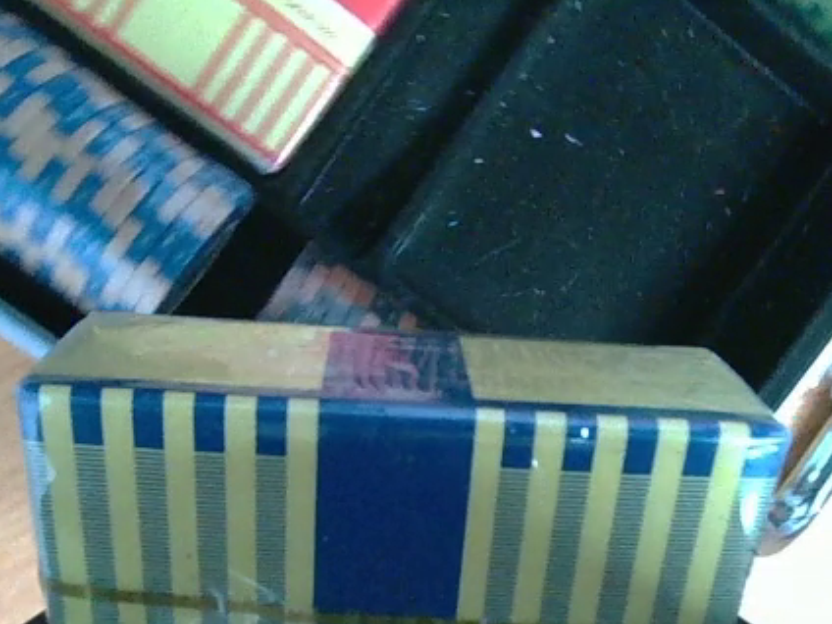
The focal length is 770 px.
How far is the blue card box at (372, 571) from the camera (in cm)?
7.1
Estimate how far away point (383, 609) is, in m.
0.071
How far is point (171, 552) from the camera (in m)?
0.069
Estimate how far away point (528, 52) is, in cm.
17.4
